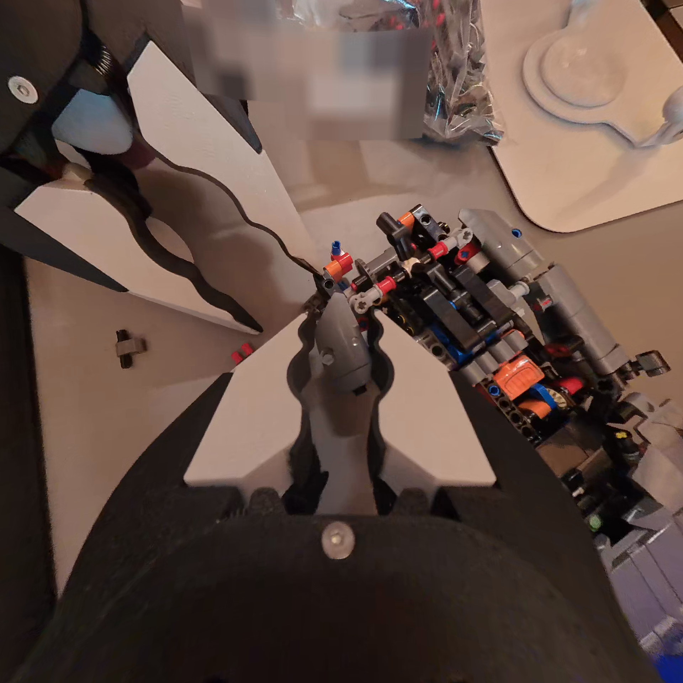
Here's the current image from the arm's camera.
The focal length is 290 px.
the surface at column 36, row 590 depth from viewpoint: 14.6 centimetres.
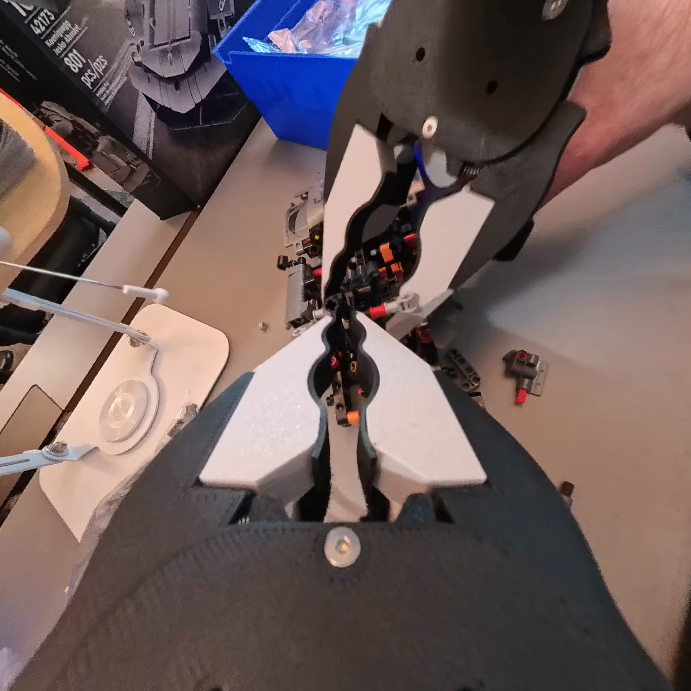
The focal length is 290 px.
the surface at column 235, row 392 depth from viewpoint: 8.7 centimetres.
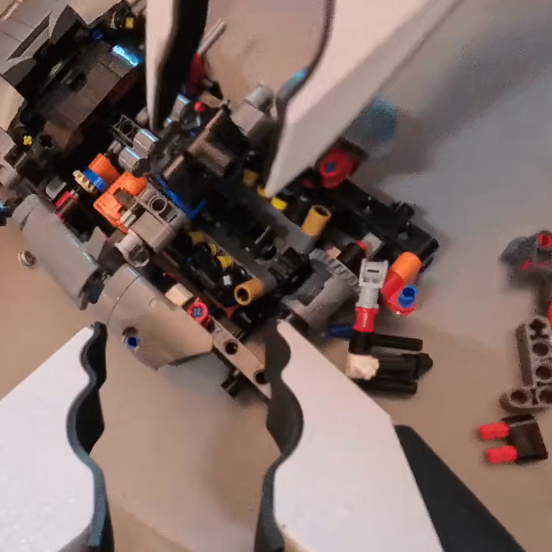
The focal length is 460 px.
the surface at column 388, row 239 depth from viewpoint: 17.7 centimetres.
